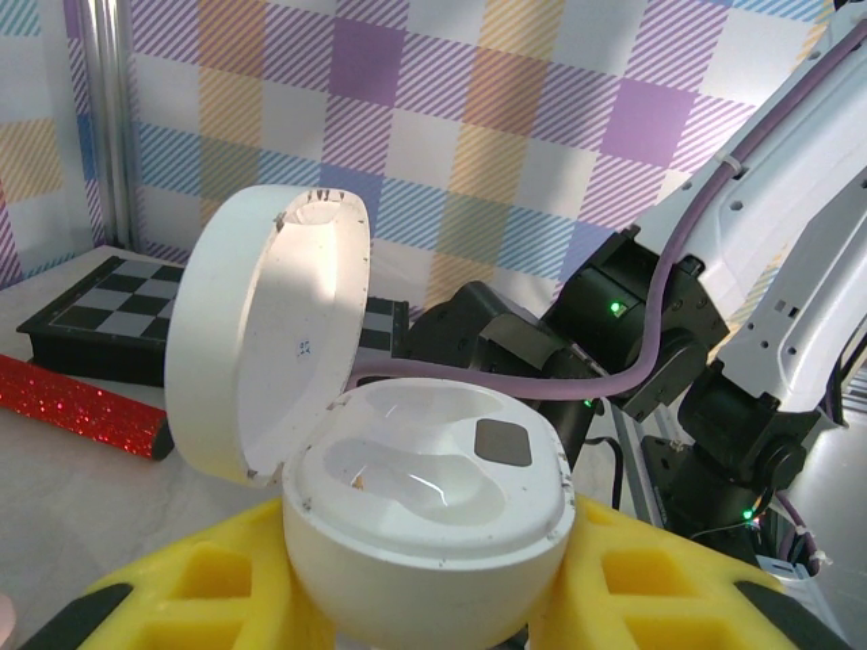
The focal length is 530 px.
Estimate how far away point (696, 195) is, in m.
0.286
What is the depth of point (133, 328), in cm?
50.6
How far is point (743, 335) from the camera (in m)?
0.405
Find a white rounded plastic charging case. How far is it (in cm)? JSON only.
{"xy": [428, 500], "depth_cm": 7.3}
